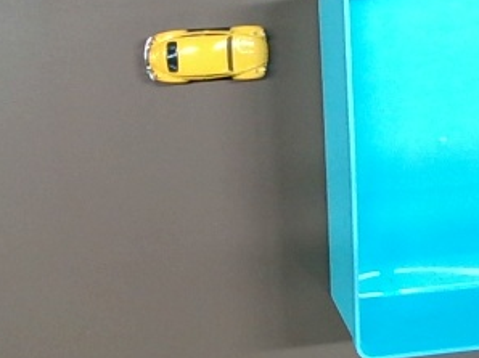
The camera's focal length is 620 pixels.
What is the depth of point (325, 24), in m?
0.559
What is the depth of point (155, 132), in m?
0.599
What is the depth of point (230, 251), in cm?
61.8
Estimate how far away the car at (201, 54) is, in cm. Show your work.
Actual span ~ 11.0 cm
Edge pixels: (145, 57), (267, 51)
Apparent span = sqrt((267 - 145)**2 + (57 - 51)**2) = 122 px
Distance = focal length * actual span / apparent span = 620 * 11.0 / 122 = 55.9 cm
